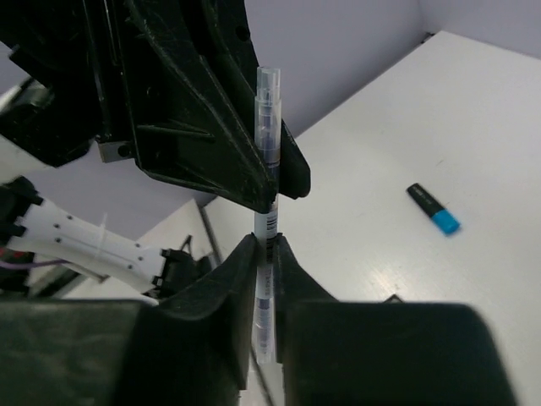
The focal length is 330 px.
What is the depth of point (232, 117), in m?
0.128
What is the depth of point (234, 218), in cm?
74.0
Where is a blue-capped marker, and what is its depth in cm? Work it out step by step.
Location: (431, 206)
Opposite edges: (409, 186), (455, 231)
Apparent span = √((455 − 409)² + (231 − 186)²) = 64 px
Physical span ≈ 10.4 cm
Depth = focal length × physical span ÷ apparent span = 330 × 10.4 ÷ 64 = 53.6 cm
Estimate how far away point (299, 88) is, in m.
0.780
